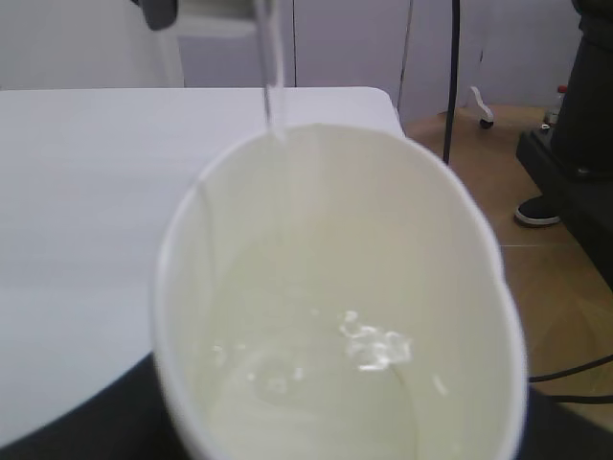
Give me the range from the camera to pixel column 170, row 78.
1.46 meters

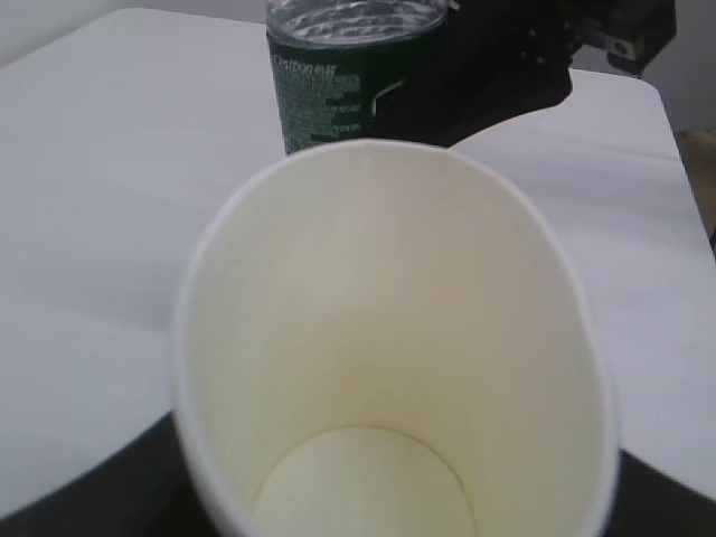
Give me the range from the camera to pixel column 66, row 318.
0.27 meters

